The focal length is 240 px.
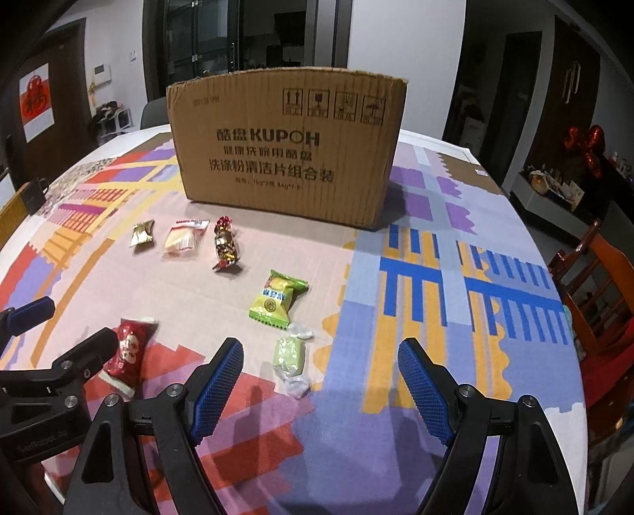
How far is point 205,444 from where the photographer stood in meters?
0.108

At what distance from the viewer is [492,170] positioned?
226.3 cm

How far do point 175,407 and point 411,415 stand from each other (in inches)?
5.23

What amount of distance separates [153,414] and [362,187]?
0.214 meters

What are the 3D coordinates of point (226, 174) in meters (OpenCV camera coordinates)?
(-0.098, -0.102, 0.227)

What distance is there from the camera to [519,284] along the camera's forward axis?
0.674 feet

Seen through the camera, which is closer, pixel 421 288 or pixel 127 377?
pixel 127 377

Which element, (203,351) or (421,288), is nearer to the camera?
(203,351)

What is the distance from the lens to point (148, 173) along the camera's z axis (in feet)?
1.138

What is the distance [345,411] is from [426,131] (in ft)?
4.784

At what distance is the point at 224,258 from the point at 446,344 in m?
0.194

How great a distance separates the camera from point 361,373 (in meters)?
0.148

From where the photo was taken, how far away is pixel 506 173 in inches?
75.67

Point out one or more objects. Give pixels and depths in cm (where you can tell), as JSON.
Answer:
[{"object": "wooden chair", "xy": [594, 277]}, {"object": "red-gold twist candy", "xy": [226, 246], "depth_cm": 19.8}, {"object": "gold packet", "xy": [143, 234], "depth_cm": 21.5}, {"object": "red packet", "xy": [129, 351], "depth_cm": 12.7}, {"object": "clear-wrapped yellow snack", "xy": [182, 238]}, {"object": "cardboard box", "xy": [285, 147], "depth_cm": 19.2}]

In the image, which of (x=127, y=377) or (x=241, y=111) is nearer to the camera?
(x=127, y=377)

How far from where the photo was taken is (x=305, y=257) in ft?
0.707

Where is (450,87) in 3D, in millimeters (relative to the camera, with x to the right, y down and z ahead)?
(693, -992, 884)

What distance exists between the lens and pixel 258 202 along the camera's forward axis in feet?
0.808
